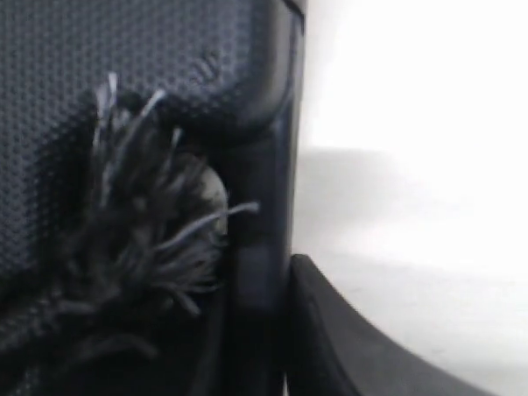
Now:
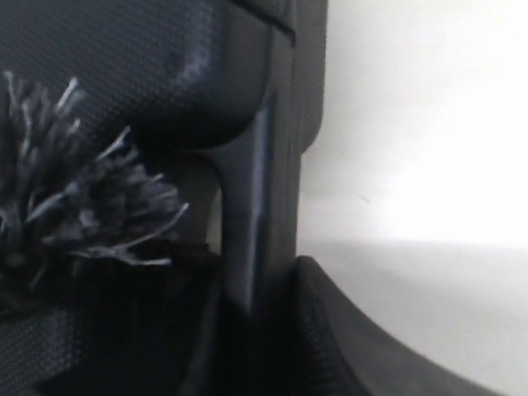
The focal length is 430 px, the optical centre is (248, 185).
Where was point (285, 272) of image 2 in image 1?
on the gripper
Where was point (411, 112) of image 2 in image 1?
out of view
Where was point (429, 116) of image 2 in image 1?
out of view
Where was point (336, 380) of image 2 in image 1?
on the gripper
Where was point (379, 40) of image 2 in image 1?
out of view
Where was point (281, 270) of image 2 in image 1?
on the gripper
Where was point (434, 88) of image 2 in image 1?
out of view
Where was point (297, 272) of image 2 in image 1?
on the gripper
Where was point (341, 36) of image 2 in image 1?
out of view
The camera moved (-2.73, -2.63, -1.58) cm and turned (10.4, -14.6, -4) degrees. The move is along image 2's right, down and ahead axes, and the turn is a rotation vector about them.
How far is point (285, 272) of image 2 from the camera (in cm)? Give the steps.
In image 1: it moves with the camera, so can't triangulate
Estimated depth ≈ 10.0 cm
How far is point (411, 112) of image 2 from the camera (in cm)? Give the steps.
In image 1: out of view, so can't triangulate
Estimated depth ≈ 15.9 cm
